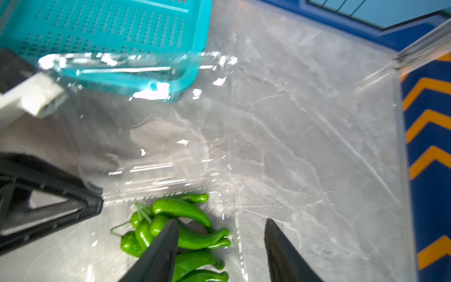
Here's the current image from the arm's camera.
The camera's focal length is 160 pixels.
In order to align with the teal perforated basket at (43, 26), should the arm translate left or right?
left

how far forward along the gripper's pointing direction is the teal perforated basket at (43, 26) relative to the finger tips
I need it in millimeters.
264 millimeters

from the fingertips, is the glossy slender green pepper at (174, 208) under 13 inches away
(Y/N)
Y

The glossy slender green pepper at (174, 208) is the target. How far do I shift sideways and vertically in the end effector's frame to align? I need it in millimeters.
left: 61 millimeters, down: 80 millimeters

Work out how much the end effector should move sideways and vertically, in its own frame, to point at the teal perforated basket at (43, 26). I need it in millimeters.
left: 316 millimeters, up: 127 millimeters

